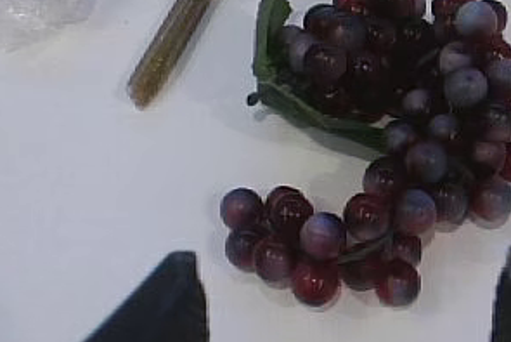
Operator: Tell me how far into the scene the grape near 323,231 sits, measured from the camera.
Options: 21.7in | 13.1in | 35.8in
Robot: 13.1in
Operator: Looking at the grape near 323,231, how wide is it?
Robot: 0.7in
